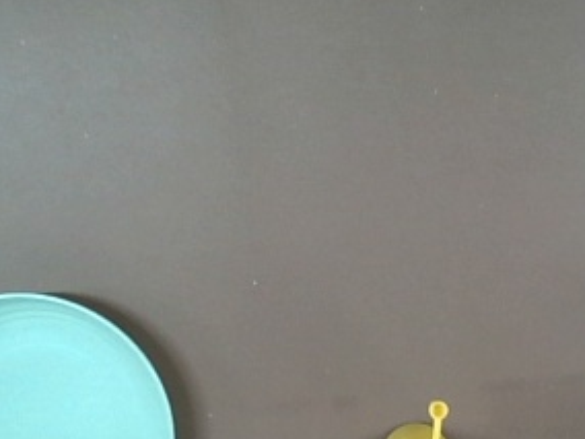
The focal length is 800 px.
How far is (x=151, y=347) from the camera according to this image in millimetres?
575

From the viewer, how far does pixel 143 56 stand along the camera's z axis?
22.05 inches

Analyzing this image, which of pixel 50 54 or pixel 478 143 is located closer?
pixel 478 143

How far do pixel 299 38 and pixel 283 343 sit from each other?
0.675 feet

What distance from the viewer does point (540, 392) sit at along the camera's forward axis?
1.756 feet

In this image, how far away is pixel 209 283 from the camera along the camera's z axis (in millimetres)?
565

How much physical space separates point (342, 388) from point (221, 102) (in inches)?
8.37

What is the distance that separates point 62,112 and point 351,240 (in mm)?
212

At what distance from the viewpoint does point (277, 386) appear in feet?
1.850

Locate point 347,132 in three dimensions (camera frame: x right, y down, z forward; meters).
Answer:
(0.038, -0.057, 0.544)

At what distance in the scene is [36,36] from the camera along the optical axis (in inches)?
22.43

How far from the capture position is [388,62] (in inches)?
21.11

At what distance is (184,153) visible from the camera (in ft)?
1.840

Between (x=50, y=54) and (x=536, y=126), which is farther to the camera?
(x=50, y=54)

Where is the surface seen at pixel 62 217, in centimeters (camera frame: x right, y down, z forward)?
(-15.6, 0.0, 57.7)

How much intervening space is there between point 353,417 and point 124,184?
0.226 meters

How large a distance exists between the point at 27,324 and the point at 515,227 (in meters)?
0.344

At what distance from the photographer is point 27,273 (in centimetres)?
58.4

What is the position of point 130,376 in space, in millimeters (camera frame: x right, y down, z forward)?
(-112, 111, 569)

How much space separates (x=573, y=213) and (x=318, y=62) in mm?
198
